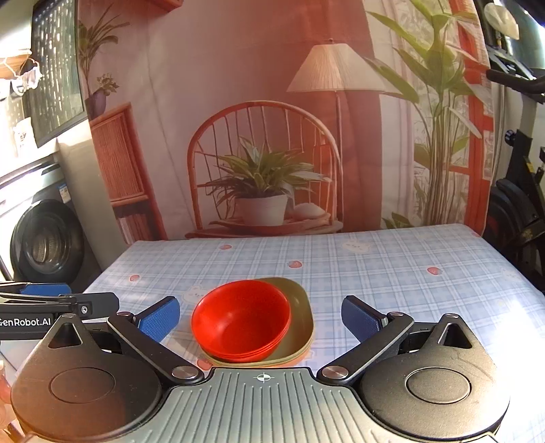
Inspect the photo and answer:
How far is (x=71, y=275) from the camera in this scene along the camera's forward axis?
3.777 ft

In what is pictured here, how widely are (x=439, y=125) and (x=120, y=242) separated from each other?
1.58 meters

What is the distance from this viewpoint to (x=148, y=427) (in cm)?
3.7

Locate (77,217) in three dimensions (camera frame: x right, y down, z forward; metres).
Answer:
(-1.073, -0.112, 1.214)

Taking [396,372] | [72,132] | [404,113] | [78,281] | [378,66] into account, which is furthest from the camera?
[78,281]

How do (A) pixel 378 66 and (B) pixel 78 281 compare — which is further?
(B) pixel 78 281

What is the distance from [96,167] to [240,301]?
4.097 ft

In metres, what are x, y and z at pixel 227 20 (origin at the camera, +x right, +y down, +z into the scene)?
(-0.083, -0.541, 0.465)

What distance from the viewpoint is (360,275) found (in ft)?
1.42

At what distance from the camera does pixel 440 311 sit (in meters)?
0.31

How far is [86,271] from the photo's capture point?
129.9cm

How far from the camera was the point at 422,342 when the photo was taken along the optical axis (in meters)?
0.08

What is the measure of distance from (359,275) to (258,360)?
0.26m

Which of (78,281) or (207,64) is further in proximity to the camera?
(78,281)

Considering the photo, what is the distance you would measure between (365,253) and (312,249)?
0.373 ft

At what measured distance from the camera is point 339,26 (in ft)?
1.43

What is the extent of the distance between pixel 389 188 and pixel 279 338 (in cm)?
55.6

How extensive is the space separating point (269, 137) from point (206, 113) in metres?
0.18

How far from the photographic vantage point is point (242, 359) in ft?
0.84

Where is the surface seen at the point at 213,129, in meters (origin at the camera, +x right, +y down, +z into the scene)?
(-0.123, -0.280, 0.617)

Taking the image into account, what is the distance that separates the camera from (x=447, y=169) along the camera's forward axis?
1.847 feet

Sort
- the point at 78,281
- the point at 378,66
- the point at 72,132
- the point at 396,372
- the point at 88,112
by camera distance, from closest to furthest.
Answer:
the point at 396,372, the point at 378,66, the point at 88,112, the point at 72,132, the point at 78,281

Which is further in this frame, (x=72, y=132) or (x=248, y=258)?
(x=72, y=132)
